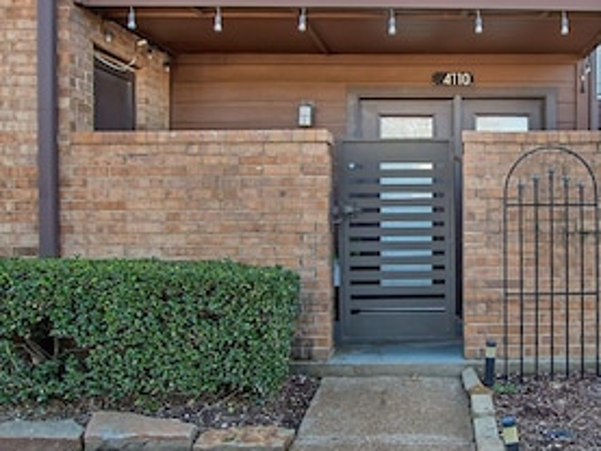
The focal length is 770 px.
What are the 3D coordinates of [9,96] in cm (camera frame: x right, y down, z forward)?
(-205, -94, 606)

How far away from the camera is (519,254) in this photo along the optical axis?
17.3ft

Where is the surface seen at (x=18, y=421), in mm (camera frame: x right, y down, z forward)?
(-1504, 1075, 4632)

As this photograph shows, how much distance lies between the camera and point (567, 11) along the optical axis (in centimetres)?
602

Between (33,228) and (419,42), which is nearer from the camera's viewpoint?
(33,228)

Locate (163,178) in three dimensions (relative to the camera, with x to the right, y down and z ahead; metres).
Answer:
(-0.95, -0.34, 5.83)

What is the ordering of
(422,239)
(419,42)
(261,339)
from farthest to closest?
1. (419,42)
2. (422,239)
3. (261,339)

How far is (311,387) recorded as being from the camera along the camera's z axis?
525 cm

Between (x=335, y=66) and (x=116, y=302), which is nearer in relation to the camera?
(x=116, y=302)

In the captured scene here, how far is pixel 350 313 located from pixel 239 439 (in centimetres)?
194

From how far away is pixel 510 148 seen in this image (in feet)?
17.4

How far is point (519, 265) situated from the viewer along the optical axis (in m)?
5.29

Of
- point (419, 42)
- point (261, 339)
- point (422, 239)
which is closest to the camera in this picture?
point (261, 339)

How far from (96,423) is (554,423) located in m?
2.49

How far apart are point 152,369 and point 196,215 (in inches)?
52.9

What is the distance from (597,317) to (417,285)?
1.39 m

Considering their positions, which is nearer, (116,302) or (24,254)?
(116,302)

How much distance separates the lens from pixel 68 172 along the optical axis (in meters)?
5.99

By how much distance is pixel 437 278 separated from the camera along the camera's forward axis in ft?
19.3

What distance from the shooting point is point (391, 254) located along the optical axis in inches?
233

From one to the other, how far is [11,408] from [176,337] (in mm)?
1033

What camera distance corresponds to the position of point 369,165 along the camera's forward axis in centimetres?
598

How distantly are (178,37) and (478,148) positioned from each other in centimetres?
335
